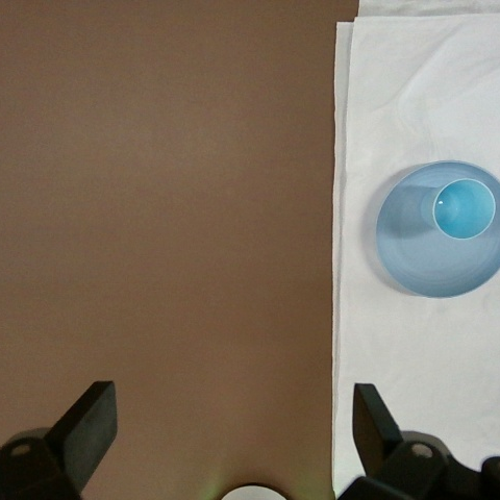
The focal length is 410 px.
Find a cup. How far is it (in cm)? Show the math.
Position in the image: (458, 208)
Opposite edges: (449, 182), (470, 238)
Span in the image = sqrt((470 - 449)**2 + (238 - 182)**2) = 60 px
Real span ~ 8.4 cm
Distance = focal length * real span / span in the image = 410 * 8.4 / 60 = 57.4 cm
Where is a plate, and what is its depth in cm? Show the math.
Position in the image: (433, 265)
Opposite edges: (395, 279), (495, 179)
Span in the image = sqrt((495 - 395)**2 + (279 - 179)**2) = 141 px
Real span ~ 19.7 cm
Distance = focal length * real span / span in the image = 410 * 19.7 / 141 = 57.3 cm
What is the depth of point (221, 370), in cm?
65.7
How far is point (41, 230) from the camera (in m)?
0.637
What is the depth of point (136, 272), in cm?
63.9
